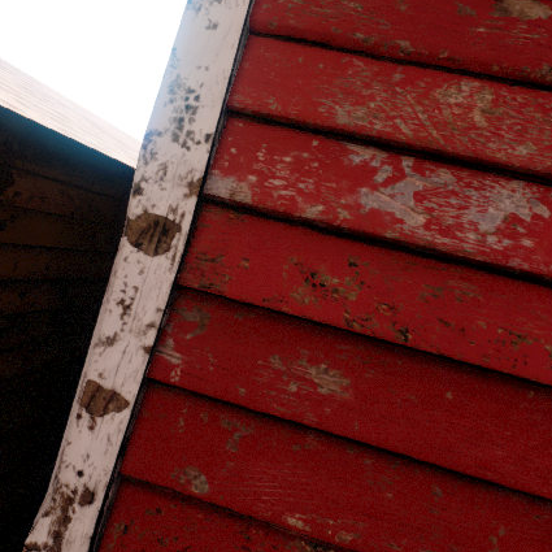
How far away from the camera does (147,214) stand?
0.97 m

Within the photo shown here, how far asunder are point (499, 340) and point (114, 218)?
3141 millimetres

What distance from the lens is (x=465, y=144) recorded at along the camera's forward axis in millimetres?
843

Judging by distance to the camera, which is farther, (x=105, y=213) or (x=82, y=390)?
(x=105, y=213)

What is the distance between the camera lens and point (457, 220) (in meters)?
0.85

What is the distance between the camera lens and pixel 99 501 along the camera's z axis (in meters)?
1.00

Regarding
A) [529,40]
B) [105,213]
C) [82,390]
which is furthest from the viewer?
[105,213]

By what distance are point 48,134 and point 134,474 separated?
1.90 meters

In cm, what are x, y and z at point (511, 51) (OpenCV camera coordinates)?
(52, -50, 82)

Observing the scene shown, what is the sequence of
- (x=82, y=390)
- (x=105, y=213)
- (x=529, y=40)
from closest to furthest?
(x=529, y=40)
(x=82, y=390)
(x=105, y=213)

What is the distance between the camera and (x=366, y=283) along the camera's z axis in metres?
0.90

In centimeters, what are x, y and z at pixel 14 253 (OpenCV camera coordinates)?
(-151, -15, 262)

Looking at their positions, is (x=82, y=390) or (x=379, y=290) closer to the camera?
(x=379, y=290)

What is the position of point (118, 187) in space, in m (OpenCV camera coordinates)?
(-1.18, -0.70, 3.29)

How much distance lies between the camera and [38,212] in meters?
2.68

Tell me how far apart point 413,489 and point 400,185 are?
0.64 m

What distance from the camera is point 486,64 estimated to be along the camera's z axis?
83 cm

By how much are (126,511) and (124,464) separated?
4.1 inches

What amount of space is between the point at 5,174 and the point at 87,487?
6.60ft

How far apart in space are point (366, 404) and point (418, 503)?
22cm

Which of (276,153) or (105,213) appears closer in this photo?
(276,153)

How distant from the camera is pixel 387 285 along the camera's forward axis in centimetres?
89

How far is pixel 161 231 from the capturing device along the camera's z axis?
967mm
